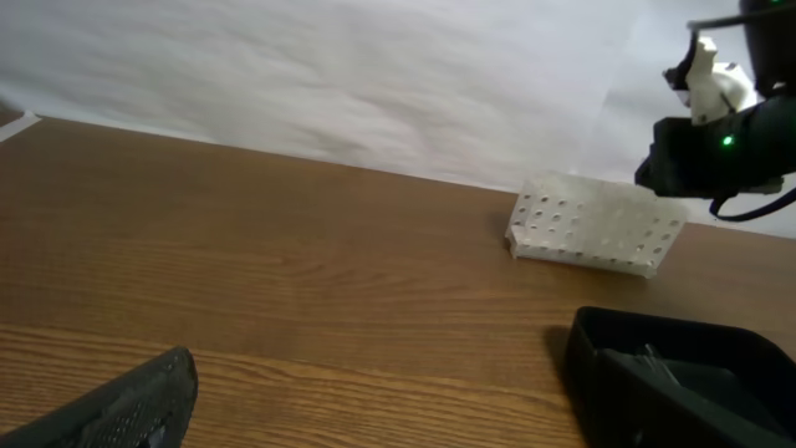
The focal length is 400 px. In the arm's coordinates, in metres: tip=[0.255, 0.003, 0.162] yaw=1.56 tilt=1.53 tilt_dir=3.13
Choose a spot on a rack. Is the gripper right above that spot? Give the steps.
Rack: pixel (596, 224)
Where the gripper would land: below the picture
Offset right in the picture ≈ 0.239 m
Offset up in the picture ≈ 0.357 m
Picture right, in the arm's axes = (cos(yaw), sin(yaw)) = (cos(1.56), sin(1.56)) = (0.011, 1.000)
Picture up, in the arm's axes = (-sin(yaw), cos(yaw)) = (-1.000, 0.011)
Move = offset right · picture right + offset up · picture up = 0.239 · (0.011, 1.000) + 0.357 · (-1.000, 0.011) = (-0.354, 0.243) m
Target = tip + move = (0.255, 0.003) + (-0.354, 0.243) = (-0.099, 0.246) m
Distance to move = √((-0.354)² + 0.243²) = 0.429 m
Lined up (within 0.02 m)? 0.429 ≥ 0.02, so no
